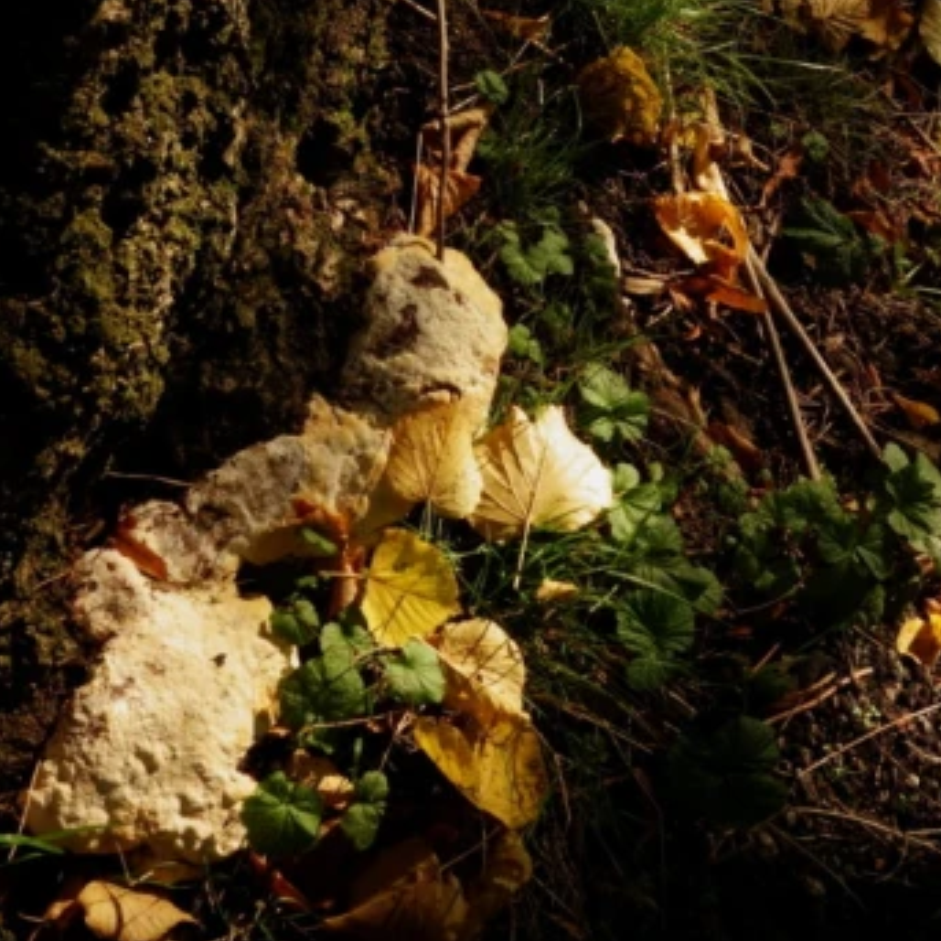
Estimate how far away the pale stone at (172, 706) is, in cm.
96.8
